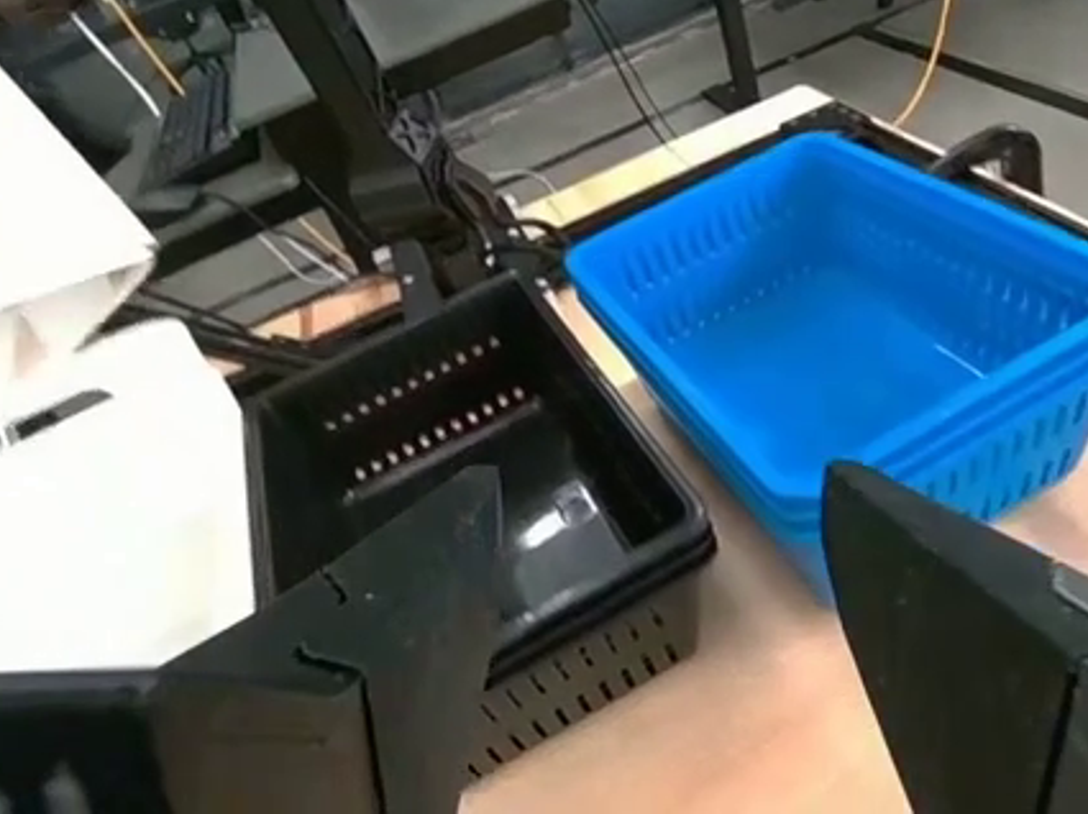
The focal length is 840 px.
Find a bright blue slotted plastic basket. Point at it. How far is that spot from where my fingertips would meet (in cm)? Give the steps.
Where the fingertips would meet: at (672, 495), depth ≈ 10.9 cm
Bright blue slotted plastic basket: at (851, 316), depth ≈ 31.9 cm
Forward = object depth − fingertip depth = 31.9 − 10.9 = 21.0 cm
Right of the fingertips ≈ 8.9 cm
Down from the fingertips ≈ -3.3 cm
Total distance = √(forward² + right² + down²) = √(21.0² + 8.9² + (-3.3)²) = 23.0 cm
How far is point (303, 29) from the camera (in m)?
0.550
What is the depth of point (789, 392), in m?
0.299
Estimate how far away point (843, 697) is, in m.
0.224
